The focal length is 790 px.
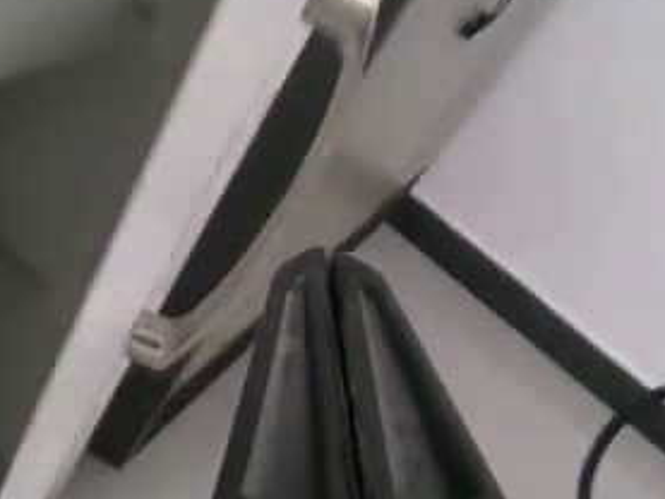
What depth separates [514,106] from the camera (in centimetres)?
106.6

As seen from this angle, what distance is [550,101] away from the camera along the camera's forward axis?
40.95 inches

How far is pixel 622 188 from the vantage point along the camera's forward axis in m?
1.053

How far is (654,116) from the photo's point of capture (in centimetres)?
100.7

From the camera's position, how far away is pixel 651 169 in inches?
40.60

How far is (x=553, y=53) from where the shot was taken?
3.357 feet

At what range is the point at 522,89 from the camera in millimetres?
1055
